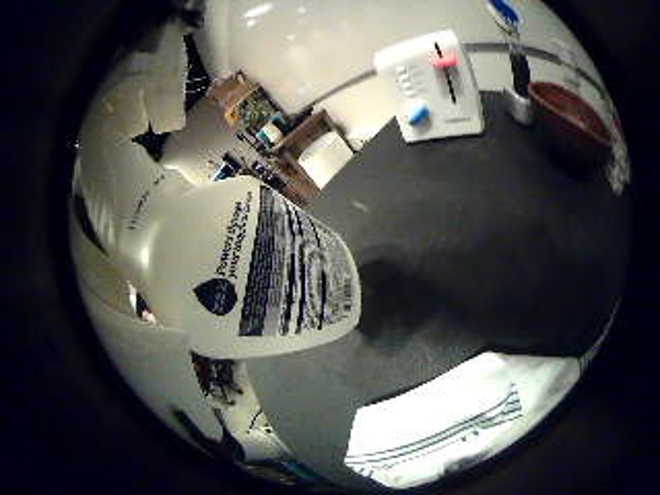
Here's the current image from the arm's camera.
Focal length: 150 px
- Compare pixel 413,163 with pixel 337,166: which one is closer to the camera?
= pixel 413,163
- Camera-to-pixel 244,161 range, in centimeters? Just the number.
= 403.8
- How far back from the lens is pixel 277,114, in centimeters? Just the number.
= 112.7
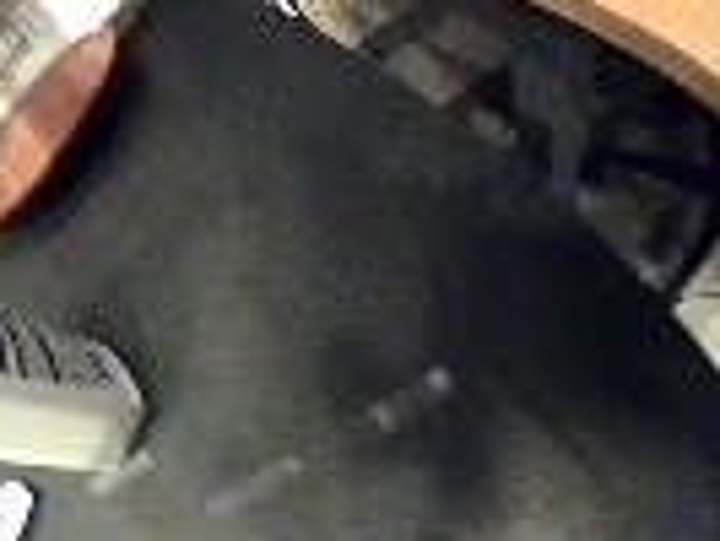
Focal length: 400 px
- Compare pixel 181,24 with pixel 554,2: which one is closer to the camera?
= pixel 554,2
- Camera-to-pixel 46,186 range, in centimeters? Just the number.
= 30.3
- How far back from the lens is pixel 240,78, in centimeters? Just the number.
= 28.2
